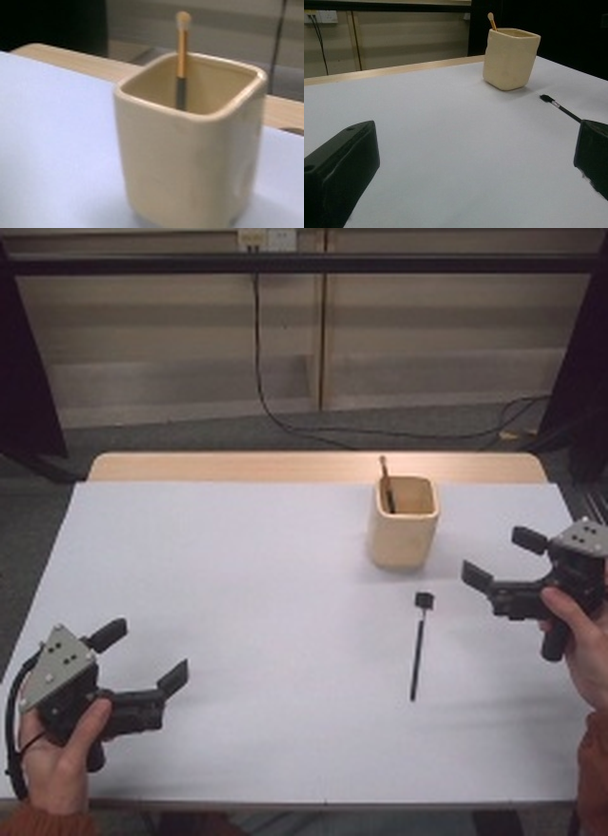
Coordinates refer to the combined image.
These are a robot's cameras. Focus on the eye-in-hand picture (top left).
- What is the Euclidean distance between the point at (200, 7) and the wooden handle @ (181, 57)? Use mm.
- 1352 mm.
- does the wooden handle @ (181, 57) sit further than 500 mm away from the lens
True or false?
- False.
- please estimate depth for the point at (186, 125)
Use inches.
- 8.0 in.
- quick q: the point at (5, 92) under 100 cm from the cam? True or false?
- True.
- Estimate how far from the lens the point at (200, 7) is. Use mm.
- 1553 mm.
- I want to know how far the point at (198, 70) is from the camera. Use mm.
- 277 mm.
